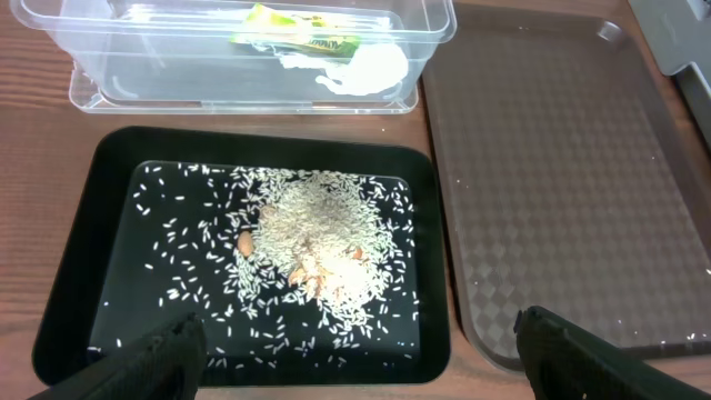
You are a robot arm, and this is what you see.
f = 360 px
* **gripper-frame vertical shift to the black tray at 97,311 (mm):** down 117
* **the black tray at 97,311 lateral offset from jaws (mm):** left 192
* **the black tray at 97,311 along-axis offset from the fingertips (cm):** 12.9
